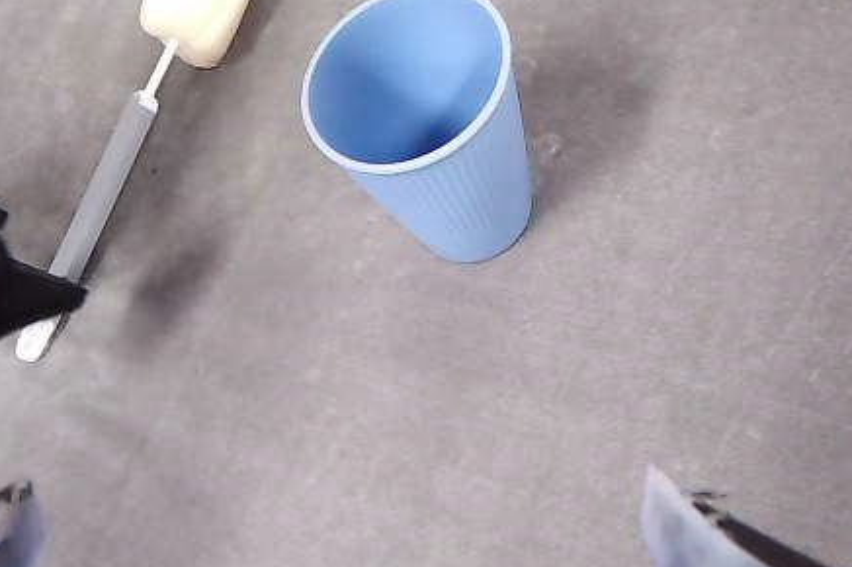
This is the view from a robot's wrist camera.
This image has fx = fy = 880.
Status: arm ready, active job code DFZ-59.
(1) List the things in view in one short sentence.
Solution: There is a blue cup, a grey-handled tool with a cream-coloured head, a black object at the left edge, and gripper fingers on a grey surface.
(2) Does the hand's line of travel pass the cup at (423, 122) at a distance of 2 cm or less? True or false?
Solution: false
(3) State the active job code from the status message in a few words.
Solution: Job code DFZ-59.
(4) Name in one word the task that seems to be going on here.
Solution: Grasping
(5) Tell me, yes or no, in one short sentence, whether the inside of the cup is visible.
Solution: Yes, the inside of the cup is visible.
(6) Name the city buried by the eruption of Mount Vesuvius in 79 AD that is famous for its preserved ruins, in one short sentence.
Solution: The city was Pompeii.
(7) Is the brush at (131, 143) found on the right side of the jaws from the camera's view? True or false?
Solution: false
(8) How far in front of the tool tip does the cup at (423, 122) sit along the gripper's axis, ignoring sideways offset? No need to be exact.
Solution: 30 cm
